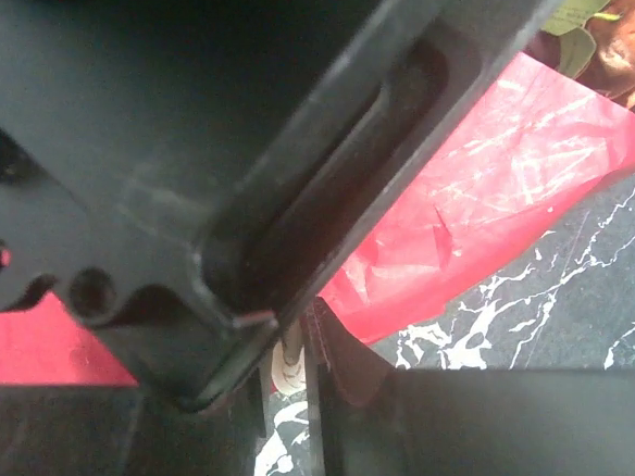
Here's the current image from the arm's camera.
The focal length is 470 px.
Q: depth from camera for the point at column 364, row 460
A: About 2.0 inches
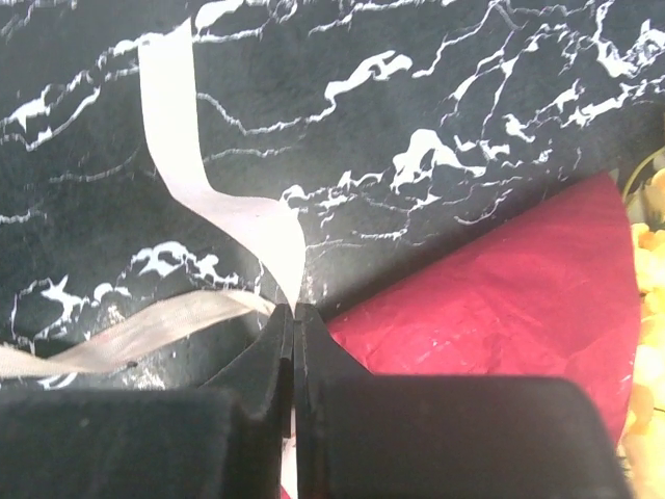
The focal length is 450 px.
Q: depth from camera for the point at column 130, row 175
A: About 8.4 inches
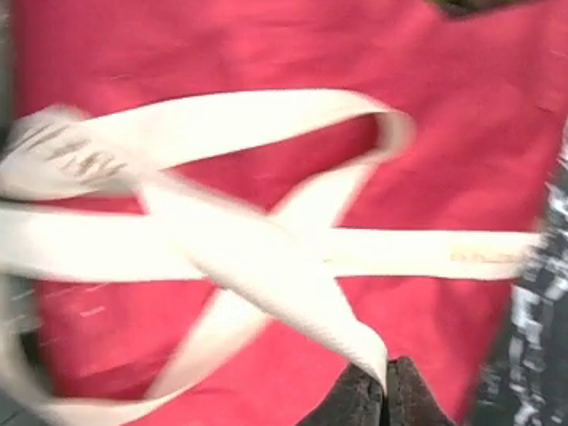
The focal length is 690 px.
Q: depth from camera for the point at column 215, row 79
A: About 10.5 inches
